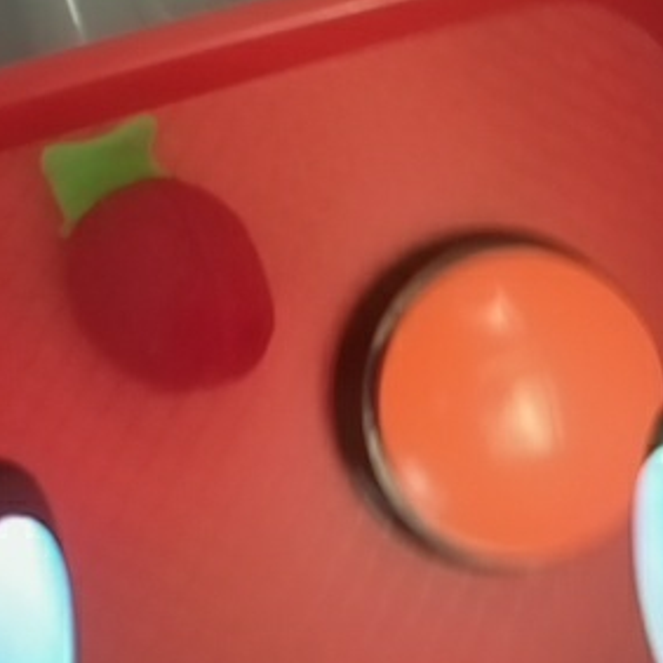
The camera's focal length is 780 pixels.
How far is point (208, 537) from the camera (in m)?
0.200
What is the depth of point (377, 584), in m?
0.203
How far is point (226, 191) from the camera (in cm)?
21.4
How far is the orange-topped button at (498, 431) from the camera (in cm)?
18.2
